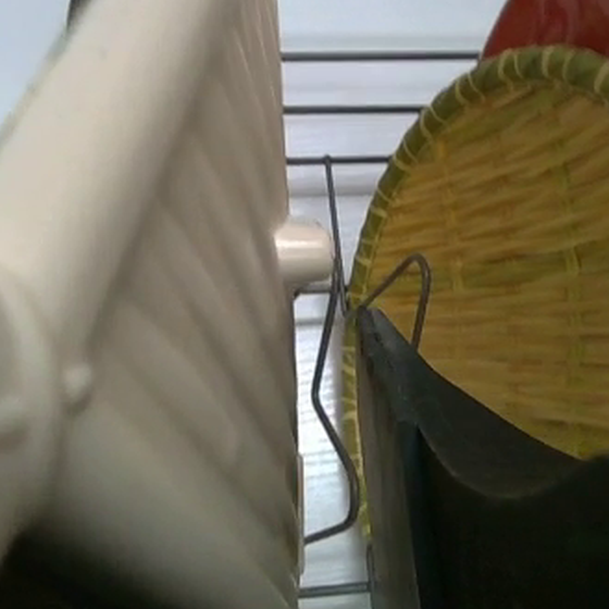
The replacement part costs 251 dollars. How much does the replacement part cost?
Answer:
The replacement part costs 251 dollars.
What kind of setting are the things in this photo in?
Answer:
They seem to be in a wire rack with a white surface behind it.
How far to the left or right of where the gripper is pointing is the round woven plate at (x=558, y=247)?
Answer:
right by 7.1 cm
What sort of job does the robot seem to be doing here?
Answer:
Possibly placing or removing dishware
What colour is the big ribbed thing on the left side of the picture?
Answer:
It is a cream or off-white colour.
